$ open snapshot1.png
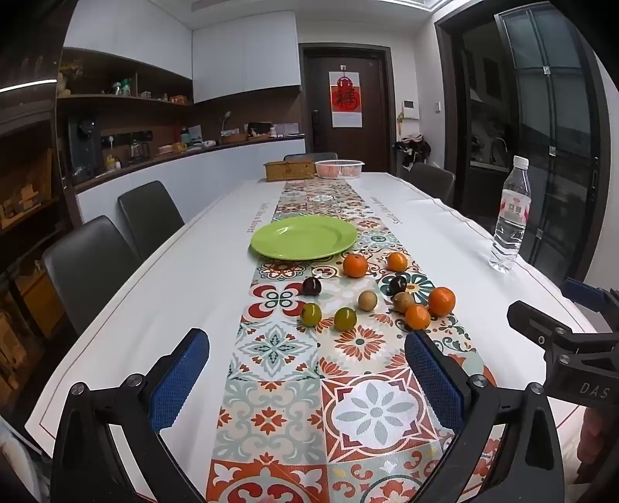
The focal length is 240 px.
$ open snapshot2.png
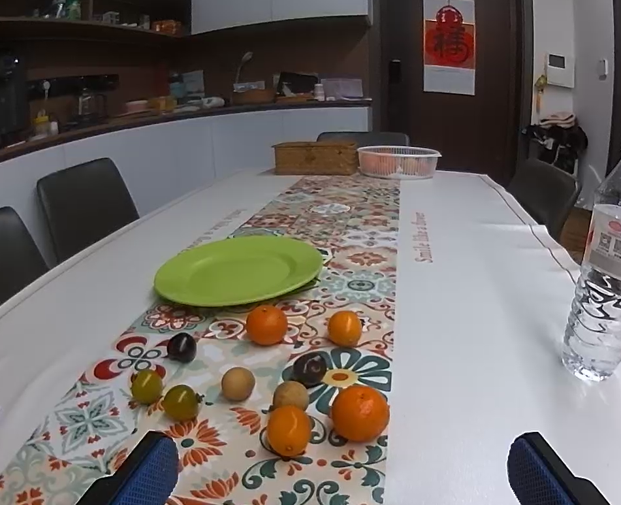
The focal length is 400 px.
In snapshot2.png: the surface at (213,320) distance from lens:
0.43 meters
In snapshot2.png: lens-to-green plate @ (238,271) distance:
0.54 meters
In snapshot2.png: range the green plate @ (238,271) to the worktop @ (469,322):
0.30 meters
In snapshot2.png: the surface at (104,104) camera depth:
1.70 meters
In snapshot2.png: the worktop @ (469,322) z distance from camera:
0.40 meters
